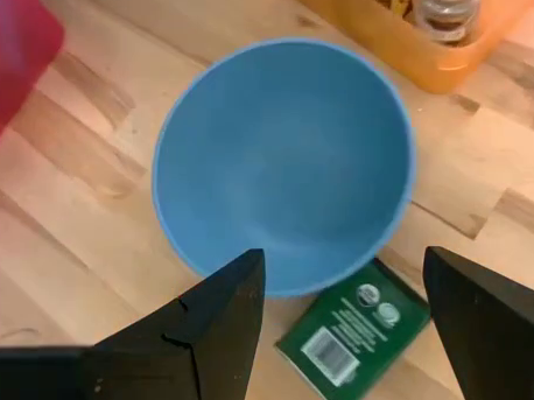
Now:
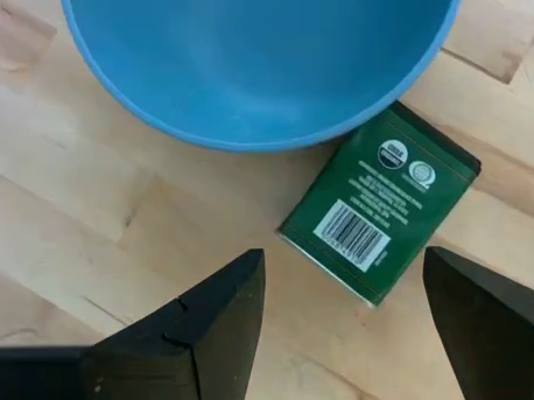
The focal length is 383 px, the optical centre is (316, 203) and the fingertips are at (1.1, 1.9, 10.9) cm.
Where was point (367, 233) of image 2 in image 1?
[342, 357]
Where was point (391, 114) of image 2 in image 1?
[369, 264]
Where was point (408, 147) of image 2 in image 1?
[380, 290]
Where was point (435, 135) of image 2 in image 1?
[401, 285]
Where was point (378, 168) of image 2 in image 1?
[355, 305]
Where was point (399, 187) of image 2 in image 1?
[369, 322]
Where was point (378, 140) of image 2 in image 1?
[357, 283]
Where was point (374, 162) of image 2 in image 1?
[353, 300]
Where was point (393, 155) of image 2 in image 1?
[367, 296]
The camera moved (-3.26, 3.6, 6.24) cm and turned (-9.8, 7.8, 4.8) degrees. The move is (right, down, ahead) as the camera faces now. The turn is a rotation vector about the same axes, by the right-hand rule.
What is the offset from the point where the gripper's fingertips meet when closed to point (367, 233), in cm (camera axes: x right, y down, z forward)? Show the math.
Same point in image 1: (342, 357)
Lens distortion: small
With the camera's turn undone = (342, 357) rotated by (9.8, -7.8, -4.8) degrees = (299, 285)
Disparity in x = 299 - 367 = -68 px
Pixels from centre = 299 - 316 = -17 px
Depth = (focal length * move right - pixels from centre * move ahead) / disparity = (383 * (-3.26) - (-17) * 6.24) / (-68) = (-1248.58 - (-106.08)) / (-68) = -1142.5 / (-68) = 16.8 cm
Right of the camera = (x - centre x) * depth / focal length = (367 - 316) * 16.8 / 383 = 2.2 cm
Down from the camera = (y - centre y) * depth / focal length = (233 - 203) * 16.8 / 383 = 1.3 cm
Offset = (right, down, depth) - fingertips = (2.2, 1.3, 16.8) - (1.1, 1.9, 10.9) = (1.1, -0.6, 5.9) cm
If I closed now, would that point be between the fingertips? no
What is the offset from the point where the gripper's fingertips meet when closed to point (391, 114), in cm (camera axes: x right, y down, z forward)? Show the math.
Same point in image 1: (369, 264)
Lens distortion: small
With the camera's turn undone = (369, 264) rotated by (9.8, -7.8, -4.8) degrees = (318, 195)
Disparity in y = 195 - 114 = 81 px
Pixels from centre = 195 - 203 = -8 px
Depth = (focal length * move down - pixels from centre * move ahead) / disparity = (383 * 3.6 - (-8) * 6.24) / 81 = (1378.8 - (-49.92)) / 81 = 1428.72 / 81 = 17.6 cm
Right of the camera = (x - centre x) * depth / focal length = (391 - 316) * 17.6 / 383 = 3.4 cm
Down from the camera = (y - centre y) * depth / focal length = (114 - 203) * 17.6 / 383 = -4.1 cm
Offset = (right, down, depth) - fingertips = (3.4, -4.1, 17.6) - (1.1, 1.9, 10.9) = (2.3, -6.0, 6.7) cm
If I closed now, would that point be between the fingertips? no
